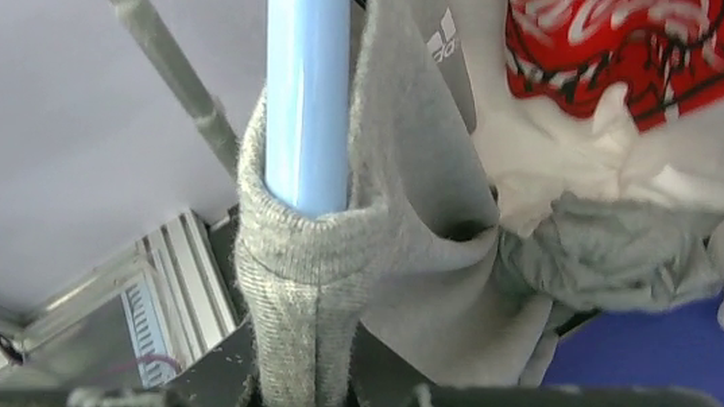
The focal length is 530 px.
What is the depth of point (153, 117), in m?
0.58
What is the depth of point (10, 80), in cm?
48.3
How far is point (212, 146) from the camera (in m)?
0.42
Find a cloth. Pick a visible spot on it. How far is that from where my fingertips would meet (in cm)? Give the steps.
Where the fingertips would meet: pixel (303, 298), depth ≈ 14.9 cm
Cloth: pixel (620, 256), depth ≈ 41.3 cm
Ahead = object depth - fingertip depth = 41.3 - 14.9 = 26.4 cm
Right of the fingertips ≈ 24.7 cm
Down from the fingertips ≈ 0.2 cm
Distance = √(ahead² + right² + down²) = √(26.4² + 24.7² + 0.2²) = 36.2 cm
